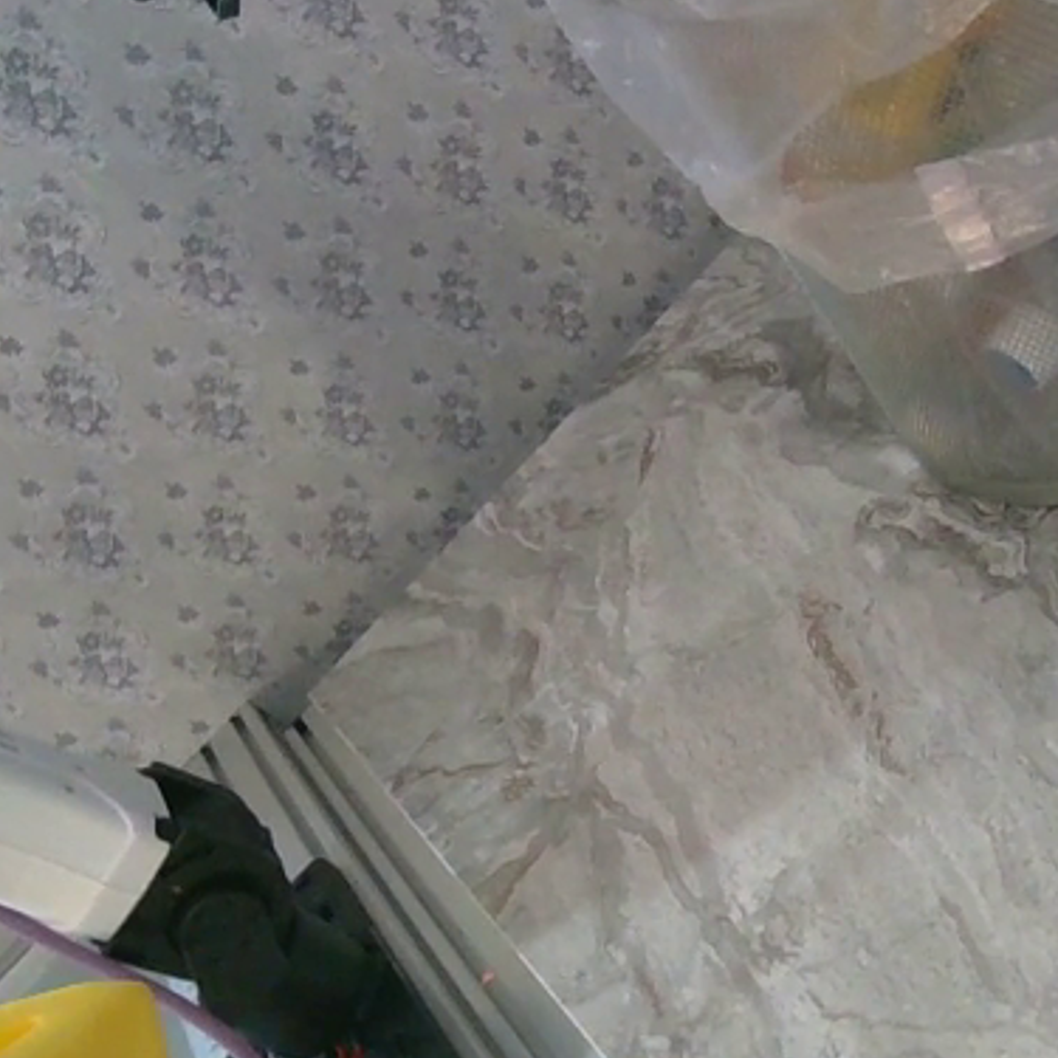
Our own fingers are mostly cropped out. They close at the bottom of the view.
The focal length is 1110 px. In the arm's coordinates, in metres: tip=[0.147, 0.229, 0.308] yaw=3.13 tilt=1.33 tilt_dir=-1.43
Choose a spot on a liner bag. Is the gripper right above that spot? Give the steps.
Liner bag: pixel (926, 74)
Spot straight below the gripper: below the image
Gap right in the image ≈ 0.074 m
Gap up in the image ≈ 0.298 m
Image right, in the arm's axes = (cos(yaw), sin(yaw)) = (cos(3.13), sin(3.13)) = (-1.000, 0.012)
Image up, in the arm's axes = (-sin(yaw), cos(yaw)) = (-0.012, -1.000)
Move = gap right × image right + gap up × image up = 0.074 × (-1.000, 0.012) + 0.298 × (-0.012, -1.000) = (-0.078, -0.297) m
Target = tip + move = (0.147, 0.229) + (-0.078, -0.297) = (0.069, -0.068) m
Distance to move = √((-0.078)² + (-0.297)²) = 0.307 m
Lined up (within 0.02 m)? 0.307 ≥ 0.02, so no
